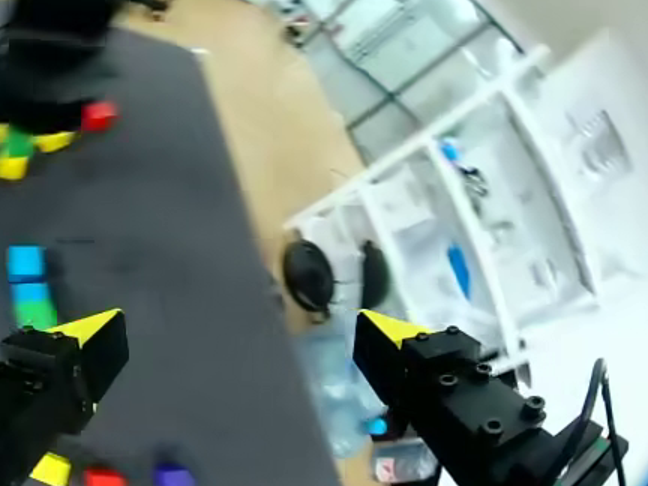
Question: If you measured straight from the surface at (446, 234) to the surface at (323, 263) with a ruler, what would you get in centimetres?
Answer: 80 cm

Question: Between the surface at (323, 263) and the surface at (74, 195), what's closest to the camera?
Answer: the surface at (74, 195)

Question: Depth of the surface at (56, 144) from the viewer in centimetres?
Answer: 28 cm

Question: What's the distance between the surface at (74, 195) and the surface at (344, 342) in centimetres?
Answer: 118 cm

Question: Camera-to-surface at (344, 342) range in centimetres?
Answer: 130 cm

